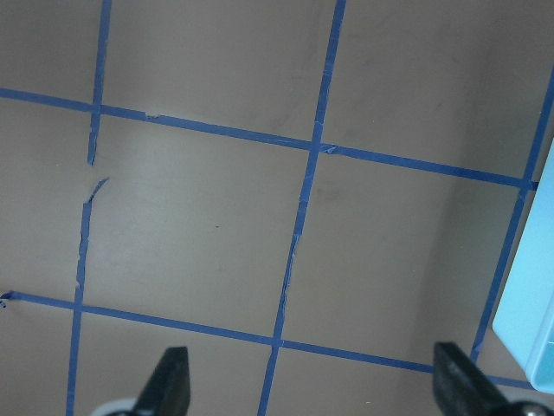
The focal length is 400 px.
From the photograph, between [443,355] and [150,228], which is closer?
[443,355]

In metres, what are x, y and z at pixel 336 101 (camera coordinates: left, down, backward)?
(-0.063, -0.116, -0.438)

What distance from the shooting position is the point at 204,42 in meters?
0.431

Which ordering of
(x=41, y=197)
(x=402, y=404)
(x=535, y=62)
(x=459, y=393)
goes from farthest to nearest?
1. (x=402, y=404)
2. (x=41, y=197)
3. (x=535, y=62)
4. (x=459, y=393)

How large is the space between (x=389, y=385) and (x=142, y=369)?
309mm

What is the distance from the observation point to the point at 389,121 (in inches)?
17.33

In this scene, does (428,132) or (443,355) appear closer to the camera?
(443,355)

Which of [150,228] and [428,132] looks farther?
[150,228]

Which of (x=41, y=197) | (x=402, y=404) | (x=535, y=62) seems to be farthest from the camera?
(x=402, y=404)

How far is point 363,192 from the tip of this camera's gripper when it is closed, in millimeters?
316

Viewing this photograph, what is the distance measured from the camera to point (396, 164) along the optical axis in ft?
1.472

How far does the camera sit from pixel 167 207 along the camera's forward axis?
1.531 feet

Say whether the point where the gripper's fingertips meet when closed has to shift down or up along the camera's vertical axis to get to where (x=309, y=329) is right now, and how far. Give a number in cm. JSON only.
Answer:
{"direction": "down", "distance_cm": 9.0}

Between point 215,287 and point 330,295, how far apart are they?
137 millimetres

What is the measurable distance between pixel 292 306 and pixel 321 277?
1.98 inches

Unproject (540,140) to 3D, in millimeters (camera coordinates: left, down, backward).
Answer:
(-286, -74, -438)

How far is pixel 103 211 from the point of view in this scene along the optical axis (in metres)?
0.470

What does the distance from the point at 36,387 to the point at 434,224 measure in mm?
538

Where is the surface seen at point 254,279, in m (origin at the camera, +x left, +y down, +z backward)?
(0.028, 0.085, -0.479)

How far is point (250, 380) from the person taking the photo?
504mm

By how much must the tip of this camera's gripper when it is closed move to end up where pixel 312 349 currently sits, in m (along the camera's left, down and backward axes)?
(-0.030, 0.116, -0.333)

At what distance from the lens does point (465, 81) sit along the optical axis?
430mm

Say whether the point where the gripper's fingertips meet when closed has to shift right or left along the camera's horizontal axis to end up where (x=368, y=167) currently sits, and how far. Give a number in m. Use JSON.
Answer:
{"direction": "right", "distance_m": 0.088}

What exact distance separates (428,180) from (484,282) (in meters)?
0.140

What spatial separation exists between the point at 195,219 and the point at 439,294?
0.300 metres

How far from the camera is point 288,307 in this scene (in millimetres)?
484

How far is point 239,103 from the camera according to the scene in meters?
0.442
